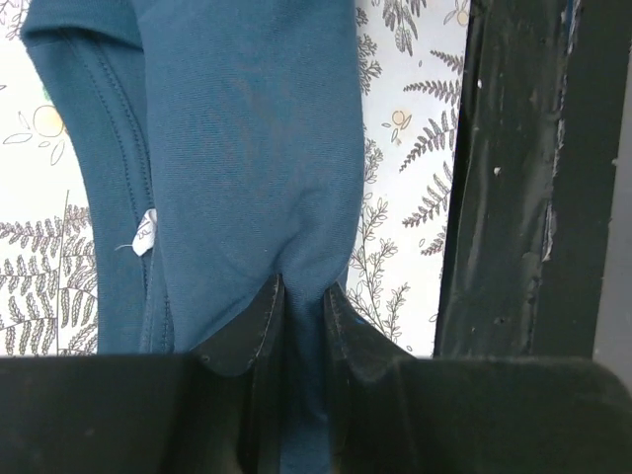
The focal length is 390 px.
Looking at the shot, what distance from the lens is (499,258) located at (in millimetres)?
231

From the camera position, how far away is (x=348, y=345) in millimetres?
83

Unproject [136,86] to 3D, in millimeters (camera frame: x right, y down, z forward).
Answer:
(-70, -63, 157)

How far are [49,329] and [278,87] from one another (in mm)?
133

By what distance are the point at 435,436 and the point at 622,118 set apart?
0.322 m

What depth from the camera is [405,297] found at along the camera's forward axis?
210mm

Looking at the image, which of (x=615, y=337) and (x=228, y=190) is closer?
(x=228, y=190)

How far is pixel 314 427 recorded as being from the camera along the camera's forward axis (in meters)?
0.128

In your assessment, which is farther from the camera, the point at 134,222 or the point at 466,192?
the point at 466,192

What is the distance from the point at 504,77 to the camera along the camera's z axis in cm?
22.9

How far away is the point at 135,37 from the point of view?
152 mm

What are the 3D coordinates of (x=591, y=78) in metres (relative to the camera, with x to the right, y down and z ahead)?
(0.184, -0.105, 0.249)

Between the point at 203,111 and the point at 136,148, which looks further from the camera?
the point at 136,148

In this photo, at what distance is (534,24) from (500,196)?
0.109m

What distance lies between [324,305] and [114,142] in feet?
0.362

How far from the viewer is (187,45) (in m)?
0.132

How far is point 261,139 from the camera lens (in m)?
0.133

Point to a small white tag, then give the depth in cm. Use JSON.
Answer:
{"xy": [147, 232], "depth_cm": 16.3}
